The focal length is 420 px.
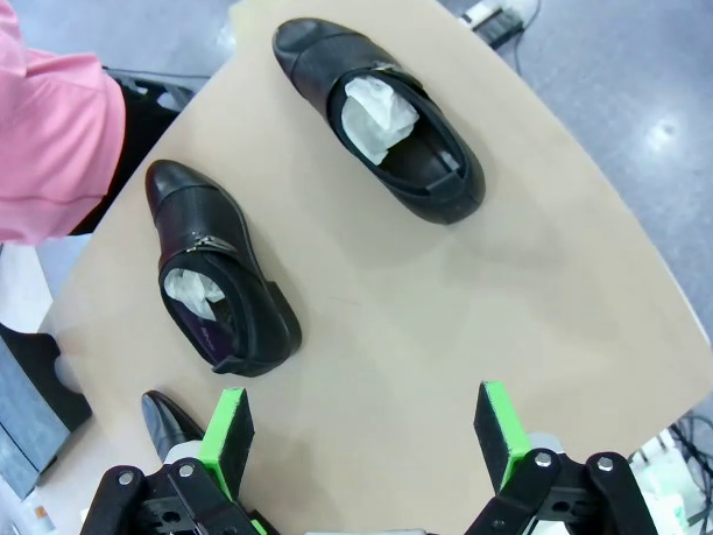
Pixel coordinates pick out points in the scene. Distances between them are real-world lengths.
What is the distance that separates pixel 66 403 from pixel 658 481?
857 mm

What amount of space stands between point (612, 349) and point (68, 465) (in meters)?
0.88

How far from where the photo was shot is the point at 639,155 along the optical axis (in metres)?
1.03

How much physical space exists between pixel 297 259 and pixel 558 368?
270 millimetres

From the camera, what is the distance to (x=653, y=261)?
306 mm

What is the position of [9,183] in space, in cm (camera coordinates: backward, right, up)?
(-47.4, -52.2, 12.9)

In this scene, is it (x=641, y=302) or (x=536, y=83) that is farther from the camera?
(x=536, y=83)

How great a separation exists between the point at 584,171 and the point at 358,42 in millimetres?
231

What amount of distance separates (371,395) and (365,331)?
0.06 metres

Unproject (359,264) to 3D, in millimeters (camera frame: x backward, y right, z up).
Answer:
(-397, 3, 3)

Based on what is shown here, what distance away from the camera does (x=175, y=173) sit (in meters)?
0.43

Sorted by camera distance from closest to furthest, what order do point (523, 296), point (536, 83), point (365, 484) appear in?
1. point (523, 296)
2. point (365, 484)
3. point (536, 83)

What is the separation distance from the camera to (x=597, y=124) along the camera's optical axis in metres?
1.07

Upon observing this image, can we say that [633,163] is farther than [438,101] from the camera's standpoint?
Yes

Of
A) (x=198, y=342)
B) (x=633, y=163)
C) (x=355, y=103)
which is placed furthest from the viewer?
(x=633, y=163)

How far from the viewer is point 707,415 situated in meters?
0.89

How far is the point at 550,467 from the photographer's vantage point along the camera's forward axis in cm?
8.4

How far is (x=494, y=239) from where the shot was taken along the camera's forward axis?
1.164 ft

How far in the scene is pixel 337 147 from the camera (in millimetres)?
400

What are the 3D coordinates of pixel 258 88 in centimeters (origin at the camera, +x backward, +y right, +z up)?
(-42.8, -10.8, 19.7)

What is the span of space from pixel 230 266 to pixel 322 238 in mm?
94

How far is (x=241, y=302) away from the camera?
35.7 cm

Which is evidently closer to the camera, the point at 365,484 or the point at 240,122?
the point at 365,484
